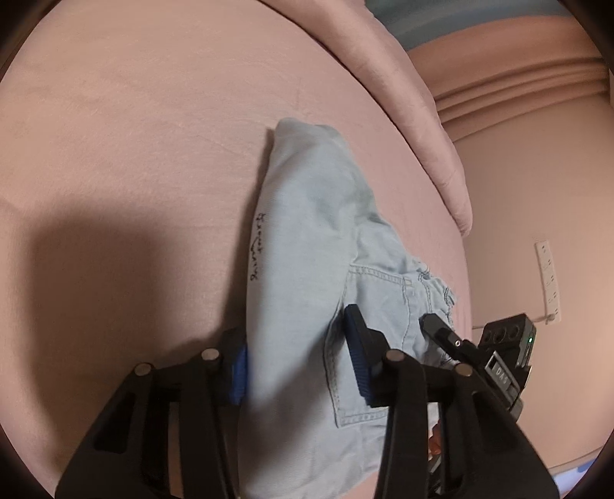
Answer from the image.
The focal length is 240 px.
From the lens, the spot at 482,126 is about 100.9 centimetres away.
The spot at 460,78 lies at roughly 81.0 centimetres from the camera.
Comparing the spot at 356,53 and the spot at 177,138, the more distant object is the spot at 356,53.
